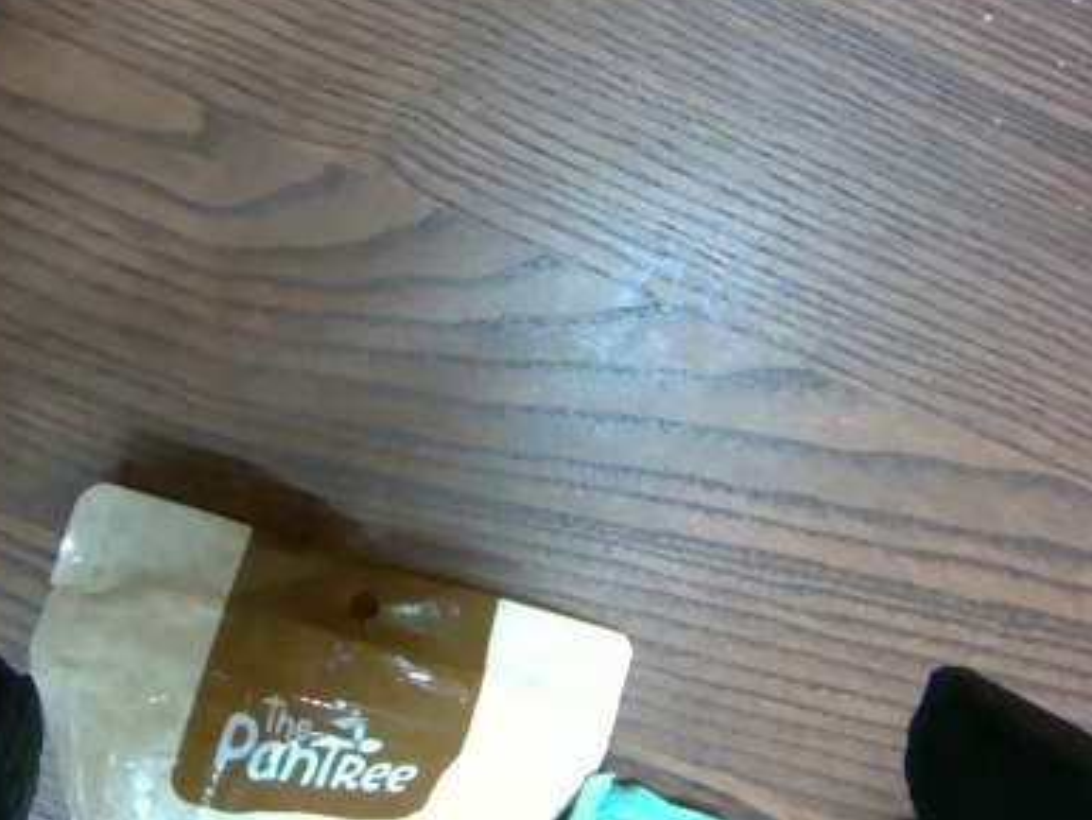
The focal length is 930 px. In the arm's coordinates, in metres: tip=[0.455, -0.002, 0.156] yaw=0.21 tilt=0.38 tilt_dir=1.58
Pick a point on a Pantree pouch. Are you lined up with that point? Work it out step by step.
Pantree pouch: at (330, 719)
Spot straight below the gripper: (414, 457)
Error right in the picture: about -0.022 m
Error up in the picture: about -0.060 m
Picture right, in the arm's axes = (cos(yaw), sin(yaw)) = (cos(0.21), sin(0.21)) = (0.978, 0.208)
Picture up, in the arm's axes = (-sin(yaw), cos(yaw)) = (-0.208, 0.978)
Move = error right * picture right + error up * picture up = -0.022 * (0.978, 0.208) + (-0.060) * (-0.208, 0.978) = (-0.009, -0.063) m
Target = tip + move = (0.455, -0.002) + (-0.009, -0.063) = (0.446, -0.065) m
Distance to move = sqrt((-0.009)^2 + (-0.063)^2) = 0.064 m
Lined up (within 0.02 m)? 0.064 >= 0.02, so no
